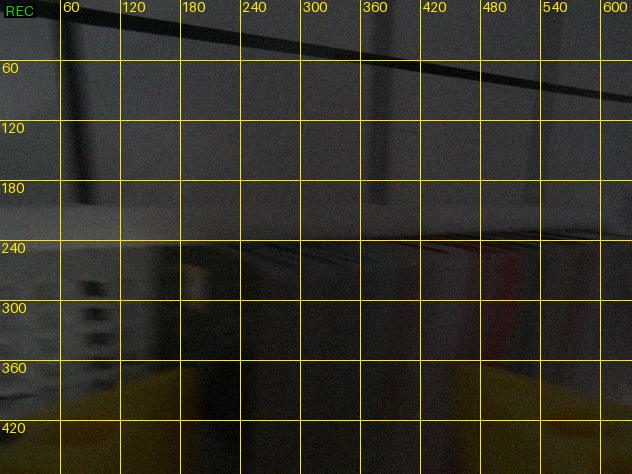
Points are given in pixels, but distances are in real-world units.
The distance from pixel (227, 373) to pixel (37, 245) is 4.4 centimeters.
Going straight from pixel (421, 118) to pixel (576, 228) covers 7.8 centimeters.
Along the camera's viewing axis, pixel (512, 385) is 7.5 centimeters out.
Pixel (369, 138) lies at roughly 14.7 centimeters from the camera.
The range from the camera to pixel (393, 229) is 11.0 centimeters.
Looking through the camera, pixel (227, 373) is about 8.2 centimeters away.
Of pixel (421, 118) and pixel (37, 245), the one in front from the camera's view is pixel (37, 245).
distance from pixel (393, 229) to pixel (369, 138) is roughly 5.1 centimeters
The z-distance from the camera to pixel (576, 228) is 15.7 centimeters.
